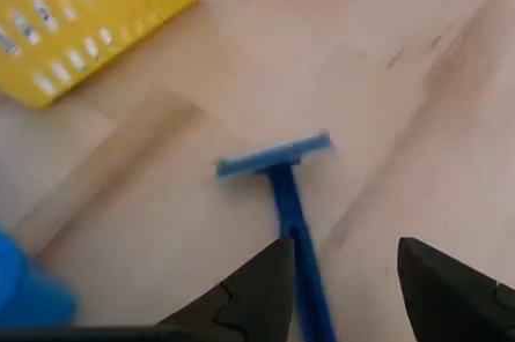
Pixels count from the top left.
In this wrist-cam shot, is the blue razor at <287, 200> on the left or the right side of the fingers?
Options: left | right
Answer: left
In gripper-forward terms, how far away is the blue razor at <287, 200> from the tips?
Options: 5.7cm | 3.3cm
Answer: 3.3cm
